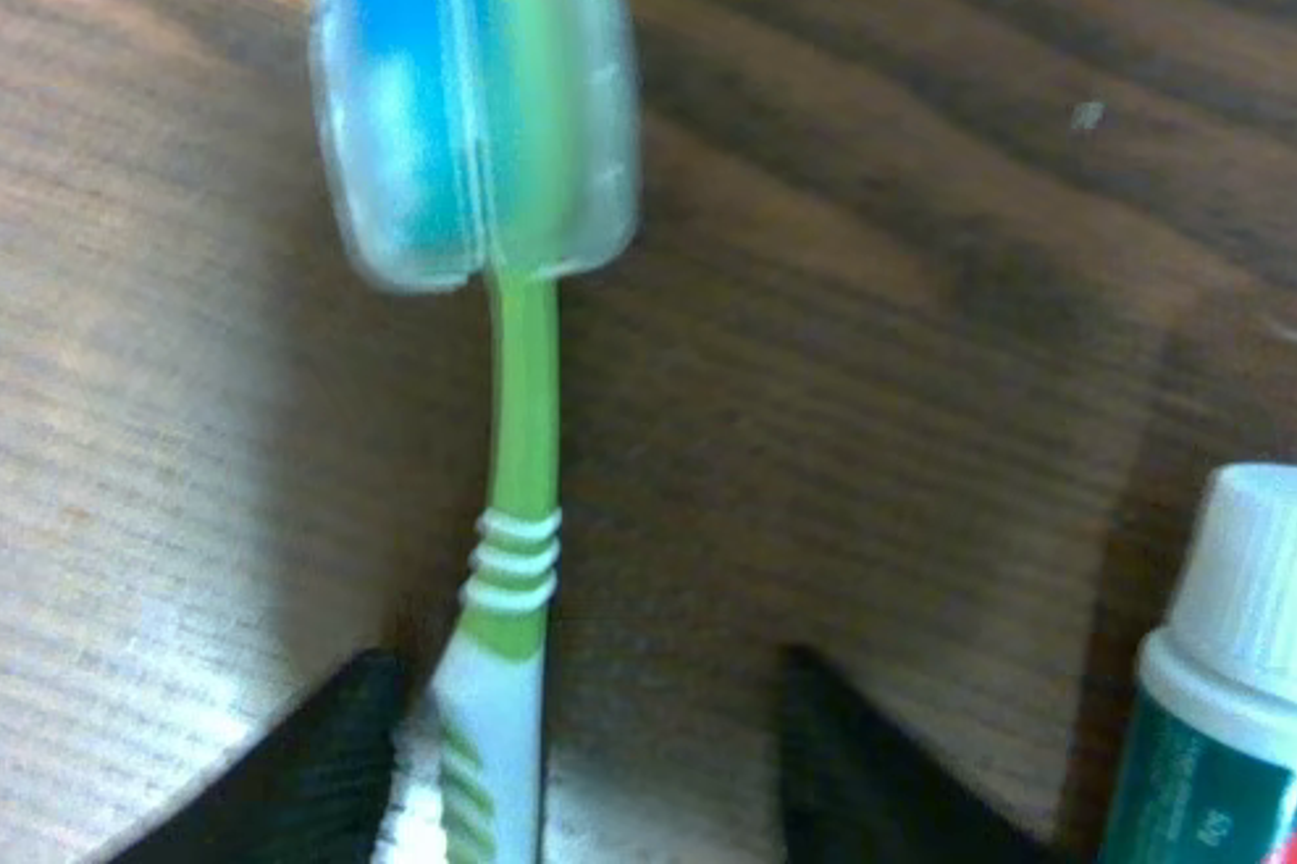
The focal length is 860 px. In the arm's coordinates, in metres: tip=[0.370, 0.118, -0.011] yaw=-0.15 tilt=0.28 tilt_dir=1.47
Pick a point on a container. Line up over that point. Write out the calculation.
Container: at (1264, 736)
Spot straight below the gripper: (559, 694)
Gap right in the picture ≈ 0.065 m
Gap up in the picture ≈ 0.006 m (measured parallel to the ground, though from here the point appears below the landing spot)
Picture right, in the arm's axes = (cos(yaw), sin(yaw)) = (cos(-0.15), sin(-0.15)) = (0.989, -0.149)
Picture up, in the arm's axes = (-sin(yaw), cos(yaw)) = (0.149, 0.989)
Move = gap right × picture right + gap up × picture up = 0.065 × (0.989, -0.149) + 0.006 × (0.149, 0.989) = (0.065, -0.004) m
New position = tip + move = (0.370, 0.118) + (0.065, -0.004) = (0.435, 0.114) m
Length of the move = √(0.065² + (-0.004)²) = 0.065 m
Lined up to begin with (within 0.02 m)? 0.065 ≥ 0.02, so no
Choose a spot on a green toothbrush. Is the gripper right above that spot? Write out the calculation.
Green toothbrush: at (471, 40)
Spot straight below the gripper: (559, 694)
Gap right in the picture ≈ -0.007 m
Gap up in the picture ≈ 0.066 m
Picture right, in the arm's axes = (cos(yaw), sin(yaw)) = (cos(-0.15), sin(-0.15)) = (0.989, -0.149)
Picture up, in the arm's axes = (-sin(yaw), cos(yaw)) = (0.149, 0.989)
Move = gap right × picture right + gap up × picture up = -0.007 × (0.989, -0.149) + 0.066 × (0.149, 0.989) = (0.003, 0.066) m
New position = tip + move = (0.370, 0.118) + (0.003, 0.066) = (0.373, 0.184) m
Length of the move = √(0.003² + 0.066²) = 0.066 m
Lined up (within 0.02 m)? 0.066 ≥ 0.02, so no
